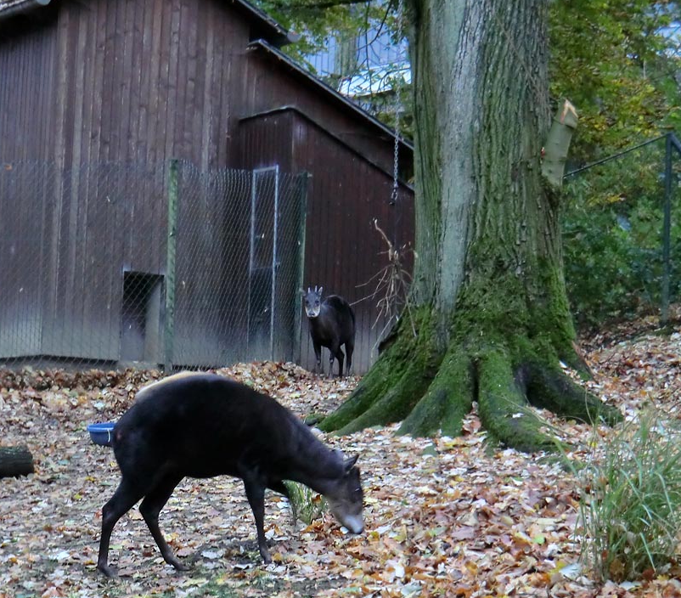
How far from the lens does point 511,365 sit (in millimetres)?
8572

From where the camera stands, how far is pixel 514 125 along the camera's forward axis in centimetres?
898

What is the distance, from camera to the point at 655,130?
72.1ft

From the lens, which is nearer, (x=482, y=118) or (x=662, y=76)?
(x=482, y=118)

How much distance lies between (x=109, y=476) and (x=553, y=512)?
4.41 m

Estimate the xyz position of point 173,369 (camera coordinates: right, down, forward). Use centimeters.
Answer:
(-231, 97, 1493)

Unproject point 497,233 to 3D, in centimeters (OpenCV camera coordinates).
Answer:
(128, -54, 882)

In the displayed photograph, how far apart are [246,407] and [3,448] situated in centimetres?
352

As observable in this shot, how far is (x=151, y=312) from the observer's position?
1571 centimetres

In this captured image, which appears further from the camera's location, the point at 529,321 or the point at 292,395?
the point at 292,395

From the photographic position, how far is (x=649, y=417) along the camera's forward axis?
17.3 feet

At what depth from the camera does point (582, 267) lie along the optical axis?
640 inches

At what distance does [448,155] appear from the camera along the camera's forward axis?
29.9 ft

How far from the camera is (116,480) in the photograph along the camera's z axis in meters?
9.13

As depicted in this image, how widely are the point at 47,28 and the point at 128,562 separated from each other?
426 inches

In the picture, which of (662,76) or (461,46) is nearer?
(461,46)

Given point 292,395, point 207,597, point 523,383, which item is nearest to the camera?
point 207,597

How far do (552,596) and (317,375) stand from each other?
1077cm

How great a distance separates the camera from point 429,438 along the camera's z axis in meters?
8.26

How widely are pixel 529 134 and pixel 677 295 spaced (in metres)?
6.61

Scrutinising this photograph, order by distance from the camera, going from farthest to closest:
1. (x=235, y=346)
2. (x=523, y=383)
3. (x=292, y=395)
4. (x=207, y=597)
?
1. (x=235, y=346)
2. (x=292, y=395)
3. (x=523, y=383)
4. (x=207, y=597)

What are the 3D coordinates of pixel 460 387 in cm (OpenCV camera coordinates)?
(95, 70, 849)

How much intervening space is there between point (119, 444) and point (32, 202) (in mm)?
9261
